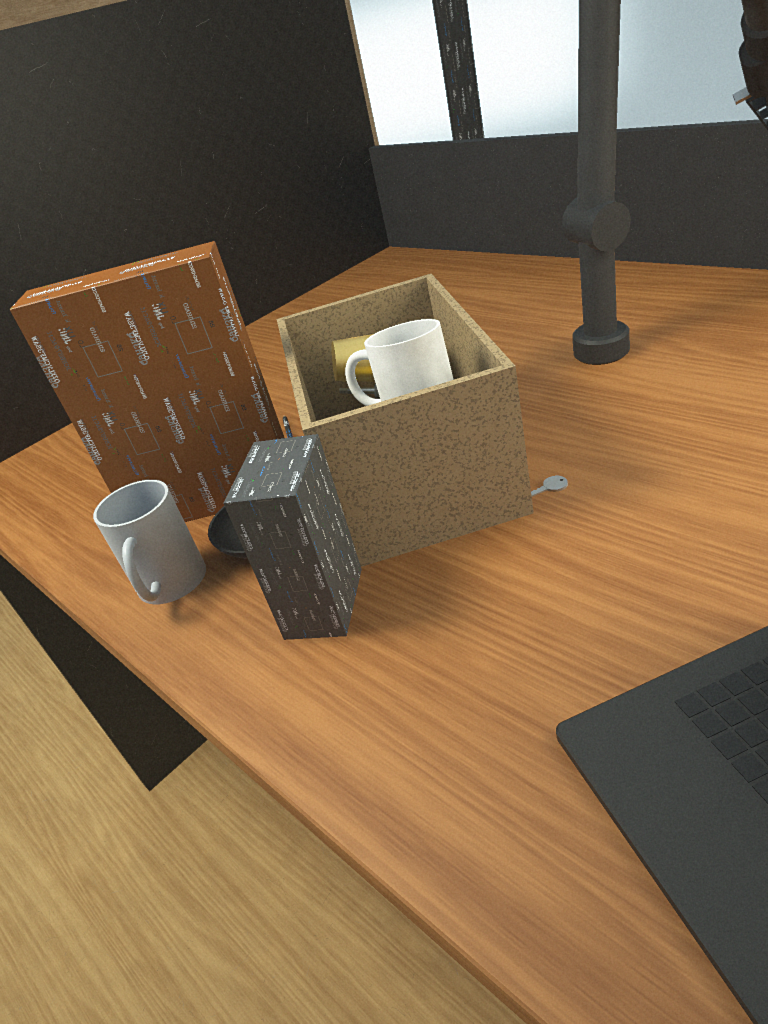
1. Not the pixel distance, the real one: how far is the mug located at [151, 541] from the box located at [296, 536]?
They're about 0.203 meters apart.
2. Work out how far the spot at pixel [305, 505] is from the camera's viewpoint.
That's 0.587 meters.
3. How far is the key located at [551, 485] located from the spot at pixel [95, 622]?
Estimated: 0.509 meters.
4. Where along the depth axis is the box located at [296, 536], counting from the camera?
0.593 meters.
